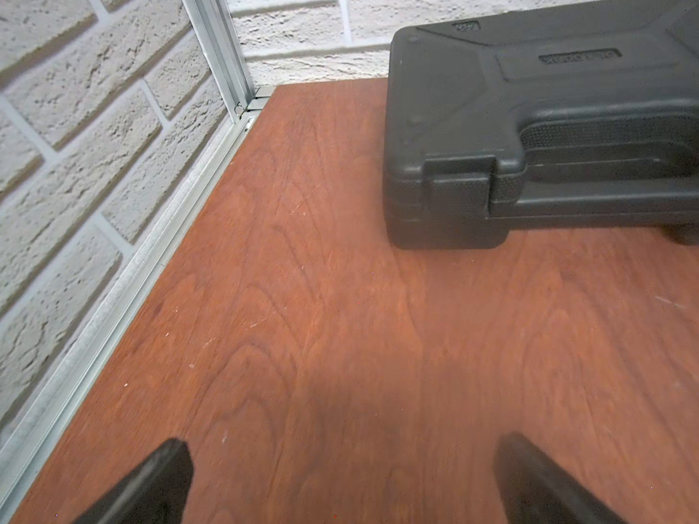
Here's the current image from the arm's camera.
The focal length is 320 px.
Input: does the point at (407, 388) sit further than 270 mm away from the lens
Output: No
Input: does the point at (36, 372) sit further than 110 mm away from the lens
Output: Yes
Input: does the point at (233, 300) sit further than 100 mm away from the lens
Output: Yes
